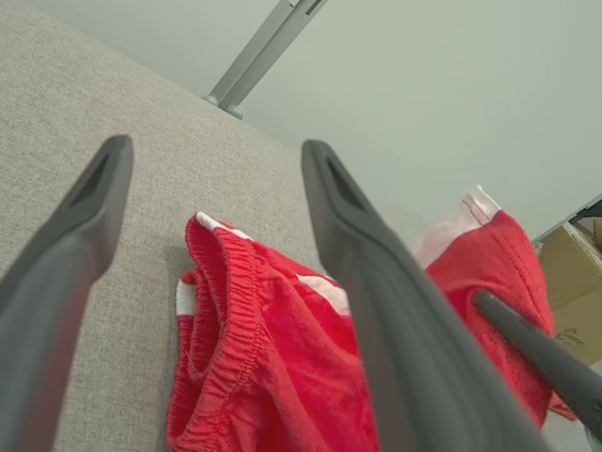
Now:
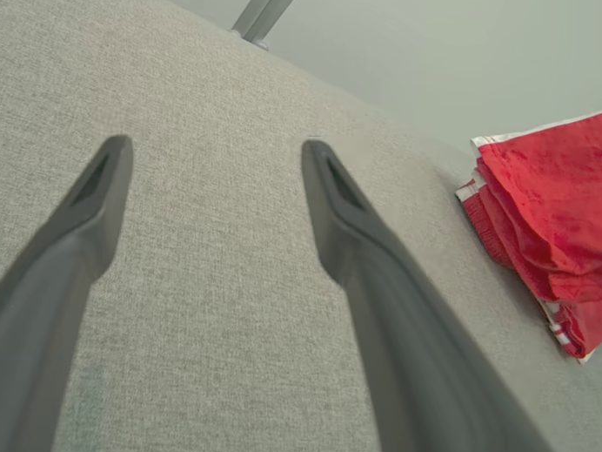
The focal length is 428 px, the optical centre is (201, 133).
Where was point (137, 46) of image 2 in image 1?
[118, 112]
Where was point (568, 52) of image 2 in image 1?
[518, 131]
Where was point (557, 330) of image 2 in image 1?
hidden
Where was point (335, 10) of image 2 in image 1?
[305, 83]
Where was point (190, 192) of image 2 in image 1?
[157, 247]
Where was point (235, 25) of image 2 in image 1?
[212, 91]
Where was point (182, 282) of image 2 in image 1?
[144, 330]
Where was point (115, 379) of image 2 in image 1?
[78, 415]
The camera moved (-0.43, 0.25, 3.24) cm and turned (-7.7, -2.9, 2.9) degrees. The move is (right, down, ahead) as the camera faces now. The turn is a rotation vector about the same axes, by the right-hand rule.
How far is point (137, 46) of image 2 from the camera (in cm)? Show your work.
Same point in image 1: (118, 112)
Lens distortion: small
Corrected for the turn = (118, 112) rotated by (7.7, 2.9, -2.9) degrees = (137, 58)
Parallax in y = 58 − 46 = 12 px
Pixels from centre = 58 − 133 = -75 px
Depth = (focal length × move down − pixels from centre × move ahead) / parallax = (428 × 0.25 − (-75) × 3.24) / 12 = (107 − (-243)) / 12 = 350 / 12 = 29.2 cm
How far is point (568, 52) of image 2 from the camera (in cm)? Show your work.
Same point in image 1: (518, 131)
Lens distortion: too large to triangulate
Estimated depth ≈ 78.6 cm
